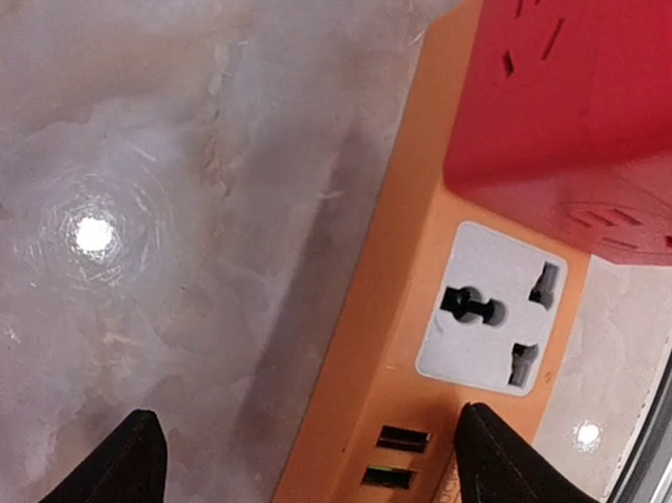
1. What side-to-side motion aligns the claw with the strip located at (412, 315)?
It comes to 2.1 centimeters to the right.
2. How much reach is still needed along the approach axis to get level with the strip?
Approx. 1.1 centimeters.
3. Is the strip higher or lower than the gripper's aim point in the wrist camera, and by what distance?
2.3 centimeters up in the wrist view.
